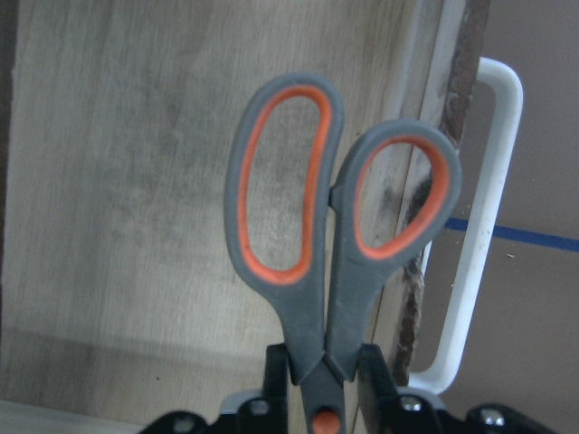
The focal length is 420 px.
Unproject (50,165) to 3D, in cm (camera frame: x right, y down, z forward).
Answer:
(-13.2, -2.9, 23.1)

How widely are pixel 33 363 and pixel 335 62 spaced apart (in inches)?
9.55

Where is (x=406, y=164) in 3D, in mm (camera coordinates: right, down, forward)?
(54, -25, 196)

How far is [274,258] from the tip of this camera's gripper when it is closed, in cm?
8.9

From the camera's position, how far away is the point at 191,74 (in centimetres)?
22.6

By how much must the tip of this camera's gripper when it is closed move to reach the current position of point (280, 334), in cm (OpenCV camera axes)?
(-1.8, 1.0, 8.3)

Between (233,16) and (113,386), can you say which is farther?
(113,386)

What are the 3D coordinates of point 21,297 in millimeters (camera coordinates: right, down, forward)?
(-154, 45, 238)

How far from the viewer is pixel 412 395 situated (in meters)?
0.12

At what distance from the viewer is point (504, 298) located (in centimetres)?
35.1

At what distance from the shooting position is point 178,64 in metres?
0.23

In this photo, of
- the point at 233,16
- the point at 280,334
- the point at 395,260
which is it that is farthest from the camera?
the point at 280,334

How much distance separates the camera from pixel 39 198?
9.15 inches

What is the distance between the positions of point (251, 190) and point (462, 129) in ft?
0.38

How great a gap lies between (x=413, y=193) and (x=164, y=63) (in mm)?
148

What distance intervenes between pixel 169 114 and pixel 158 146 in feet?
0.06

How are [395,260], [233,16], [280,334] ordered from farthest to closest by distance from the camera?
[280,334], [233,16], [395,260]

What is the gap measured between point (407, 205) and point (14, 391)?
247 millimetres

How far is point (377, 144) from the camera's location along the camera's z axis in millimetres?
137

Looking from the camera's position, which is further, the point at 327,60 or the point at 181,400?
the point at 181,400

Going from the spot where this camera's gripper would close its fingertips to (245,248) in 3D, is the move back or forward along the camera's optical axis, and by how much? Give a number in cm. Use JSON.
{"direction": "back", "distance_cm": 2.1}

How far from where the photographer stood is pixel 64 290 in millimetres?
239

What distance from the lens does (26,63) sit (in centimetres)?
22.5

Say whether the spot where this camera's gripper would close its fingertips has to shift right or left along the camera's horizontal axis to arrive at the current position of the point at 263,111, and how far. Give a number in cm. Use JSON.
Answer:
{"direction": "left", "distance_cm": 2.1}

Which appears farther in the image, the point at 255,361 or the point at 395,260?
the point at 255,361

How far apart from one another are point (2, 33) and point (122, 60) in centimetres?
6.5

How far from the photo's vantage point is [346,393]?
158mm
